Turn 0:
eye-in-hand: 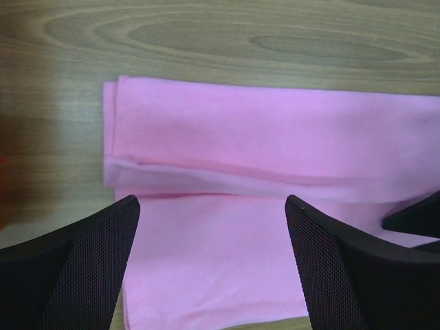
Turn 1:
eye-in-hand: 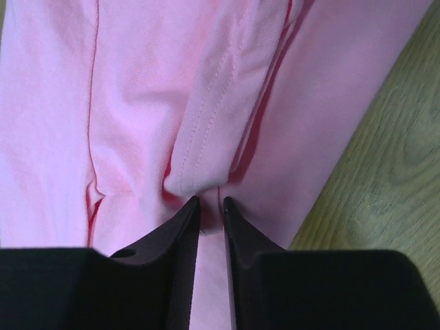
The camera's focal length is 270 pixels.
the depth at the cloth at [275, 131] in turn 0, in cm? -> Estimated at 23.3 cm.
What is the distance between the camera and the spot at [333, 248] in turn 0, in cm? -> I'd say 8.7 cm.
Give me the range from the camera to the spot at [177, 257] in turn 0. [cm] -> Somewhere near 23.0 cm.
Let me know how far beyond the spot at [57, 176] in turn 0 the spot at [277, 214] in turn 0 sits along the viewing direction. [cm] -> by 4.2 cm
